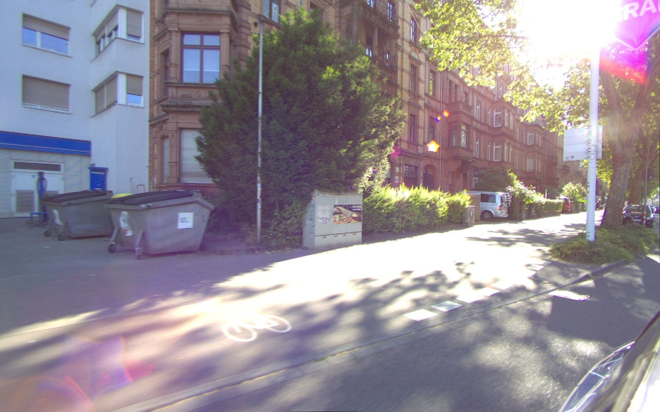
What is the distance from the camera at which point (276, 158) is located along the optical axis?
900 centimetres

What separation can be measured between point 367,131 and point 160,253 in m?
6.31

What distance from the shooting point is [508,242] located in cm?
1111

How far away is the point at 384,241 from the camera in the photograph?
1067 cm

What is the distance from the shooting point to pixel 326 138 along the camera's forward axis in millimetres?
9581

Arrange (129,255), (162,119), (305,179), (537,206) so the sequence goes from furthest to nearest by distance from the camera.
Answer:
(537,206) > (162,119) > (305,179) > (129,255)

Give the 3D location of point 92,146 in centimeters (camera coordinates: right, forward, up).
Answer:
(-1221, 1790, 284)

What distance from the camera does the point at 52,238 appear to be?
33.4 feet

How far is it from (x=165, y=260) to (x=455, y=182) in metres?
28.3

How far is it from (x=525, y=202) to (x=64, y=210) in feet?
87.7

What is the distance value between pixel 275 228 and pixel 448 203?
1037cm

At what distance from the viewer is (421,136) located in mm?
26090

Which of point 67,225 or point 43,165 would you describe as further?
point 43,165

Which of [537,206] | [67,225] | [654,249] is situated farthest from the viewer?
[537,206]

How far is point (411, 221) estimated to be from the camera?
13328 millimetres

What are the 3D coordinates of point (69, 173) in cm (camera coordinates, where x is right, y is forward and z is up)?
(-1322, 1762, 141)

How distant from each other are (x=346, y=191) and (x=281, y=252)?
2716 mm

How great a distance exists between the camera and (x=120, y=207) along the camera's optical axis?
776 cm

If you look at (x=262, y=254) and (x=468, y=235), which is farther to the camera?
(x=468, y=235)

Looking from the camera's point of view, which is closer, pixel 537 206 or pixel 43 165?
pixel 43 165

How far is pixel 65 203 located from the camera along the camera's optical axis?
988 cm

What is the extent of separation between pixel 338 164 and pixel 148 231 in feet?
16.0

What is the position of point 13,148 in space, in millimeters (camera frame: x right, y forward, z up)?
(-14659, 16039, 2428)
